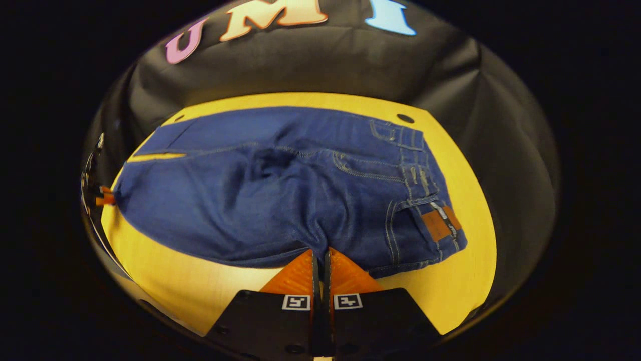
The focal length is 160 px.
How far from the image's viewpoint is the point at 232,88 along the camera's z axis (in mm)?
410

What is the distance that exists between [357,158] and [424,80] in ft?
1.565

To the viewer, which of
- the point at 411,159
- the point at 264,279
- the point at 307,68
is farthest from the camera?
the point at 307,68

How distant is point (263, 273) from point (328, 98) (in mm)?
495

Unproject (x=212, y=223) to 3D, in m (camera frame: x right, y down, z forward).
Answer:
(-0.133, 0.054, 0.158)

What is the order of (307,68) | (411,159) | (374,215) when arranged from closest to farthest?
(374,215), (411,159), (307,68)

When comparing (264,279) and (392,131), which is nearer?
(264,279)

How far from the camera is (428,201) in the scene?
185mm

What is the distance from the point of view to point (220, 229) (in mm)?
156

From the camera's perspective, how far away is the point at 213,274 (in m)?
0.124

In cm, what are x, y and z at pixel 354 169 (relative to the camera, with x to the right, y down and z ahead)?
(4.6, -2.3, 21.5)

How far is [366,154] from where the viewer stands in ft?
0.787

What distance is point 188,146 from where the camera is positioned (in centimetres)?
25.0

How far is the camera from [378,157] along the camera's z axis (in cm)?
23.8

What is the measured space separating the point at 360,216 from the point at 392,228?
0.138ft

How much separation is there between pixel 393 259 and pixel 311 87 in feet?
1.806

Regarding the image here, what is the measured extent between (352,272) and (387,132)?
289mm

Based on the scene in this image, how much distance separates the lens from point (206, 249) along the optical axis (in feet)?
0.455

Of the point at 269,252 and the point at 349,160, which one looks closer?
the point at 269,252

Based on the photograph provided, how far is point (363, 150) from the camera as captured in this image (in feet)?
0.809

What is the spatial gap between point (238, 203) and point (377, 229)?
0.169m

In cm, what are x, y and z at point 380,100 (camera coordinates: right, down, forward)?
(19.9, -31.8, 44.2)

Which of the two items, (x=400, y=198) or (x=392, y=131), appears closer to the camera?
(x=400, y=198)
